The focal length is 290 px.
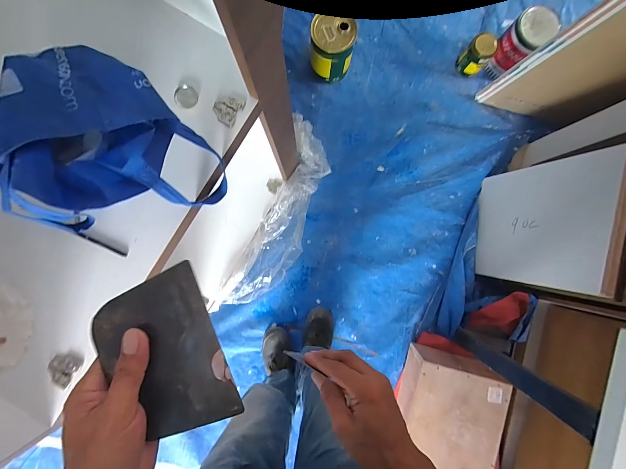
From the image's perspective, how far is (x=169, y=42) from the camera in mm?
542

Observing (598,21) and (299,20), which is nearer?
(598,21)

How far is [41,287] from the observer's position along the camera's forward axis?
517mm

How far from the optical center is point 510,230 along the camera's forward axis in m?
1.03

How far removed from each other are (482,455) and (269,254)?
953 millimetres

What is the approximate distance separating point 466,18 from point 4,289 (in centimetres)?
171.6

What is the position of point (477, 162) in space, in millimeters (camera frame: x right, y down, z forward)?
(674, -295, 1199)

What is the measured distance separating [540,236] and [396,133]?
626mm

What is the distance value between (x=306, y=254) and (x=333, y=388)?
82.4 cm

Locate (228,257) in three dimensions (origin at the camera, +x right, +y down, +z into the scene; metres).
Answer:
(-0.330, 0.088, 1.140)

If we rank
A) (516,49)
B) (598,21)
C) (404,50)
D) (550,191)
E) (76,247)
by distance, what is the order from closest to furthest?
(76,247) < (598,21) < (550,191) < (516,49) < (404,50)

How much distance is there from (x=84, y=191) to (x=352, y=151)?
0.97 meters

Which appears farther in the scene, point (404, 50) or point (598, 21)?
point (404, 50)

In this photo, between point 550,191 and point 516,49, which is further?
point 516,49

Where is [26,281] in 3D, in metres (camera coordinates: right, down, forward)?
(-0.504, 0.083, 0.514)

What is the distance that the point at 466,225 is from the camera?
116.3 centimetres

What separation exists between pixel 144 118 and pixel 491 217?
3.839ft

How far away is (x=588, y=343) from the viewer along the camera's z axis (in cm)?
86.9

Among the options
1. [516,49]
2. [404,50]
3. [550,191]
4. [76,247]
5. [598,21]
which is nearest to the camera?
[76,247]

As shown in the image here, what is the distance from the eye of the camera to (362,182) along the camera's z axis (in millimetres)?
1189

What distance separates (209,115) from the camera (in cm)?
53.3

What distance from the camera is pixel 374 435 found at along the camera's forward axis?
0.29 meters

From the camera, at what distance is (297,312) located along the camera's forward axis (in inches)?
45.63
